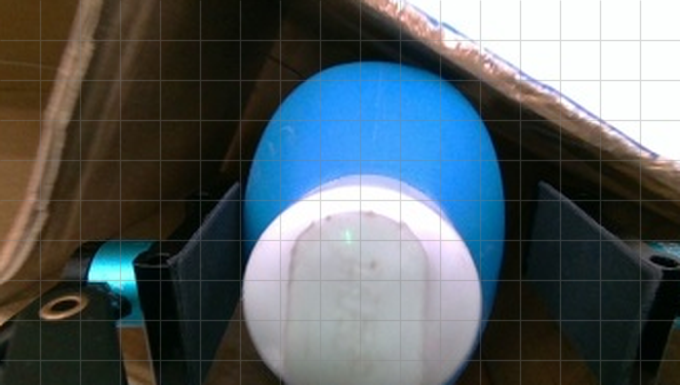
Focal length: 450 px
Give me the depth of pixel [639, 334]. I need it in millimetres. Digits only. 70
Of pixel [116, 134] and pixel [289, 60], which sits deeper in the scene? pixel [289, 60]
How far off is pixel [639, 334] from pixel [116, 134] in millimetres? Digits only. 121
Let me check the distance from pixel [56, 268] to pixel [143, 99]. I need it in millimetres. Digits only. 49
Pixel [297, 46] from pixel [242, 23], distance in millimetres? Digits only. 68
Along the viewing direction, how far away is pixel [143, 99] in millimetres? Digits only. 121
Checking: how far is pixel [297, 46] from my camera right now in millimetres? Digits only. 238
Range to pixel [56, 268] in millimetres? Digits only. 115
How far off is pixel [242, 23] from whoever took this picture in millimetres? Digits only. 172
